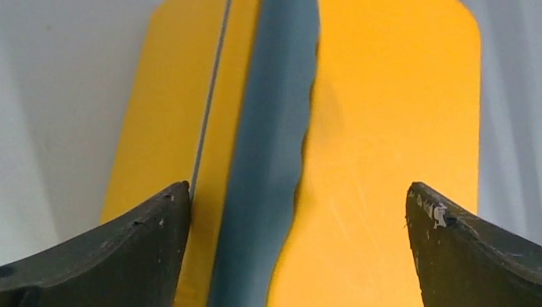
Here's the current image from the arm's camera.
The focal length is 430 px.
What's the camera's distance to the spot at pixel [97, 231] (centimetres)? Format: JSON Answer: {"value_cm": 10.4}
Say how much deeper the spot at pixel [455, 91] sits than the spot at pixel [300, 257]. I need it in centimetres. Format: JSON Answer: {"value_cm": 7.0}
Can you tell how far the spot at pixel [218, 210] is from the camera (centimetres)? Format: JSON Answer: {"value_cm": 14.0}
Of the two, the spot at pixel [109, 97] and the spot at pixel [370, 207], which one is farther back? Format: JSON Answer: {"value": "spot at pixel [109, 97]"}
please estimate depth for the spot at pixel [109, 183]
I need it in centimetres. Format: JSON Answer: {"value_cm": 26.3}
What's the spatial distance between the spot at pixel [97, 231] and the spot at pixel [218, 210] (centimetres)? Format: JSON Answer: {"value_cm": 4.3}
